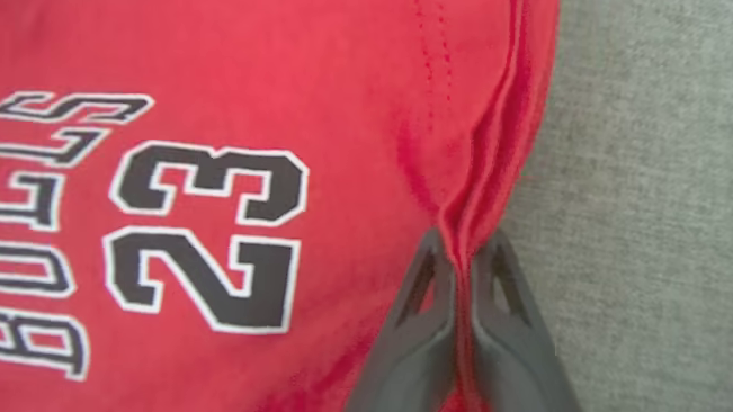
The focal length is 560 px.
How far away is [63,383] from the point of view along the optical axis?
0.364 feet

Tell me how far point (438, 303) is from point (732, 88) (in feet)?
0.23

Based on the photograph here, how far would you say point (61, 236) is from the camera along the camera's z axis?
0.369 feet

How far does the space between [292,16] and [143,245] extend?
5.1 cm

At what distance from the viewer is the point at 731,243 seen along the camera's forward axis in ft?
0.29

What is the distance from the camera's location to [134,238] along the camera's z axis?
0.11 m

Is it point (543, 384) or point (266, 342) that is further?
point (266, 342)

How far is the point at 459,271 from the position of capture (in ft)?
0.30

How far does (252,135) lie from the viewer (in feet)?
0.36

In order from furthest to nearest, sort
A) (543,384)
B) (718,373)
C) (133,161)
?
(133,161) → (718,373) → (543,384)

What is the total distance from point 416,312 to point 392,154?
0.104 ft

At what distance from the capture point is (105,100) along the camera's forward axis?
118mm

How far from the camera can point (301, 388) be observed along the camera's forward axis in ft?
0.33

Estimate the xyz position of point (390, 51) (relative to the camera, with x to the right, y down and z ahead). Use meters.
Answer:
(0.005, -0.029, 0.106)

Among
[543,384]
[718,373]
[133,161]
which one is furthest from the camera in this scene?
[133,161]

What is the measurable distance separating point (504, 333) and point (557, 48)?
0.189 ft

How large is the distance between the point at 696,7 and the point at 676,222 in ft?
0.14

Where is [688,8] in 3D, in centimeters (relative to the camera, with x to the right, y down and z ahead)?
(6.2, -3.8, 9.6)

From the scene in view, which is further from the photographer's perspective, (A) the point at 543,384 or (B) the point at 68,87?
(B) the point at 68,87

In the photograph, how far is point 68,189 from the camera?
0.11 m

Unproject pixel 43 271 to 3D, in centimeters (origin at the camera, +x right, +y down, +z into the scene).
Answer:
(-5.7, 1.2, 11.3)

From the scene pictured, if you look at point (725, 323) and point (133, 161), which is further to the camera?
point (133, 161)
